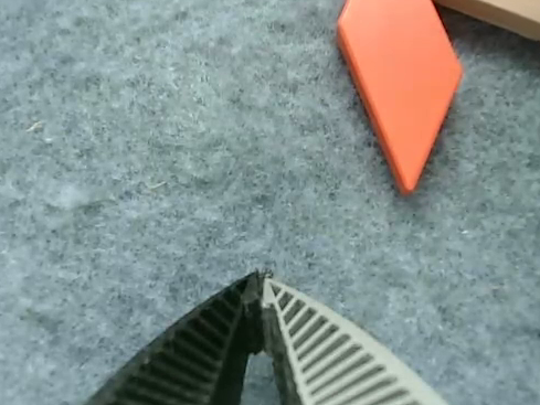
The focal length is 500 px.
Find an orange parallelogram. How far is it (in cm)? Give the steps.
Position in the image: (400, 60)
Opposite edges: (353, 79), (456, 54)
Size in the image = sqrt((456 - 353)**2 + (79 - 54)**2) = 106 px
Real size ~ 2.7 cm
Depth = focal length * real size / size in the image = 500 * 2.7 / 106 = 12.7 cm
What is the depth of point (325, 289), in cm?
13.2
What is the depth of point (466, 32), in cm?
13.7
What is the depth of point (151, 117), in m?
0.14
